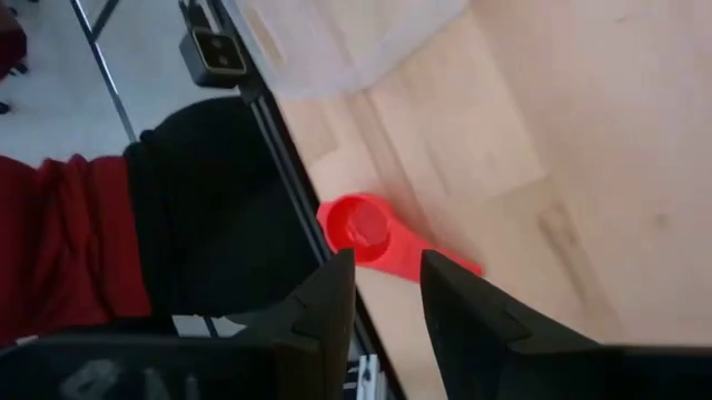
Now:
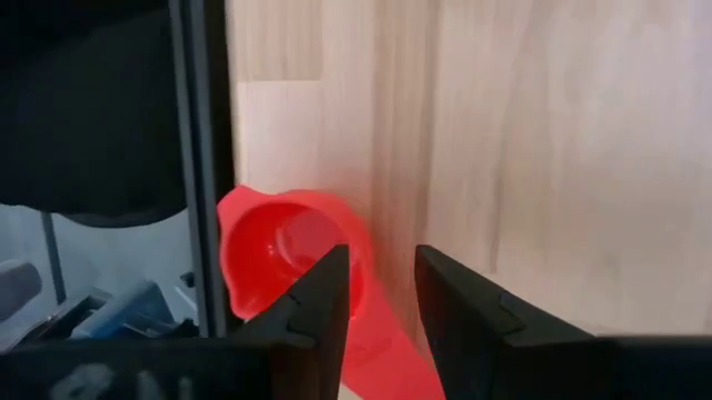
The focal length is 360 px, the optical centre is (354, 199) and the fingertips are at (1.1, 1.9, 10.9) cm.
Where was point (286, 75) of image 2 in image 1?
[325, 154]
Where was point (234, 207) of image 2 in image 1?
[323, 212]
